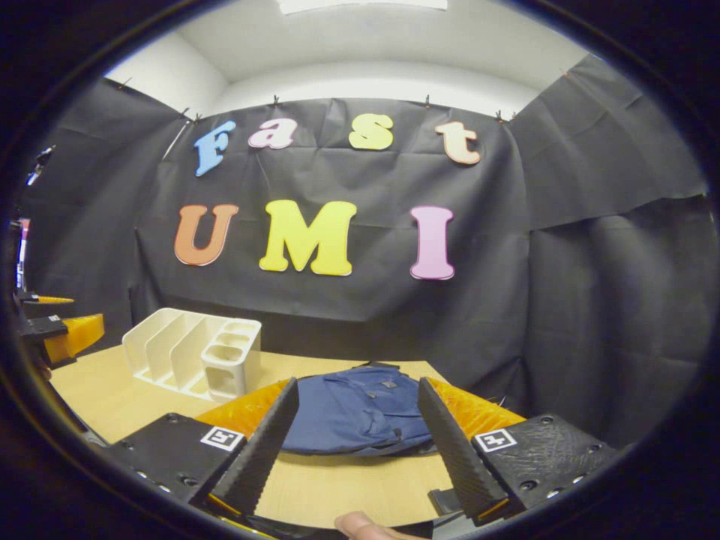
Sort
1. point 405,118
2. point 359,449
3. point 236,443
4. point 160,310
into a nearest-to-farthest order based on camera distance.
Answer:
1. point 236,443
2. point 359,449
3. point 160,310
4. point 405,118

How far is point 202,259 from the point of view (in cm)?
87.3

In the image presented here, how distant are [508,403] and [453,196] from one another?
3.190ft

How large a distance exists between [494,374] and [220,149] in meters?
1.685

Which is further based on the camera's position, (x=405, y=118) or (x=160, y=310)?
(x=405, y=118)

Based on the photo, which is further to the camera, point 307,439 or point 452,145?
point 452,145

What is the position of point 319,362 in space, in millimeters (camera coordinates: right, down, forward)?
(-145, 369, 806)

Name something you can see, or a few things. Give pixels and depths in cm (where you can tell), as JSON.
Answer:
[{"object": "schoolbag", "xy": [361, 412]}, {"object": "bookshelf", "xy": [196, 352], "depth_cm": 50.2}]

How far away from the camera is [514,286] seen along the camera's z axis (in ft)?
2.563

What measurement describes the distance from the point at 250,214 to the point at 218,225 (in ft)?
0.509

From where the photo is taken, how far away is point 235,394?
0.420m

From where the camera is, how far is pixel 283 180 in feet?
3.020

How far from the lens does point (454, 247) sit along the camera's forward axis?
0.839 metres

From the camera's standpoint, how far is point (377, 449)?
0.282 meters

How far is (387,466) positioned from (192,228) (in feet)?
3.839

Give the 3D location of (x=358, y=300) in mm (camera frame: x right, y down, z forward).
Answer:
(-3, 117, 845)

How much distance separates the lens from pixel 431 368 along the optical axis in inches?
31.40

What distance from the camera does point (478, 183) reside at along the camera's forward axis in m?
0.850
